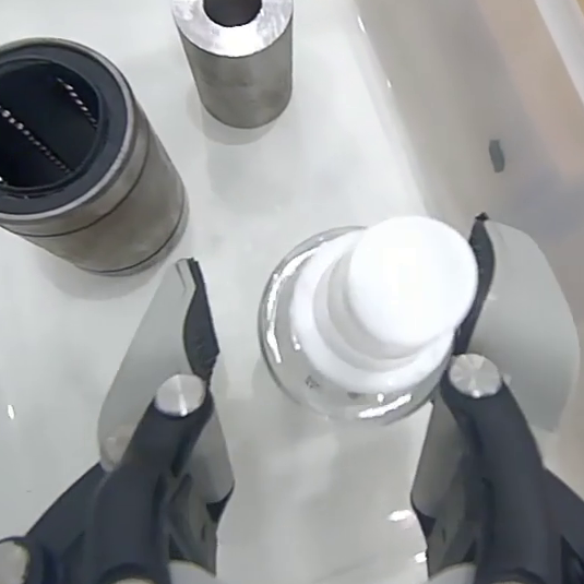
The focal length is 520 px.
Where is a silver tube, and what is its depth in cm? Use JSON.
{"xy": [235, 8], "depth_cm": 16.9}
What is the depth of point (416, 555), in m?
0.183
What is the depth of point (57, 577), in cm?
6.8
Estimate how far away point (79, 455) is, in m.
0.180
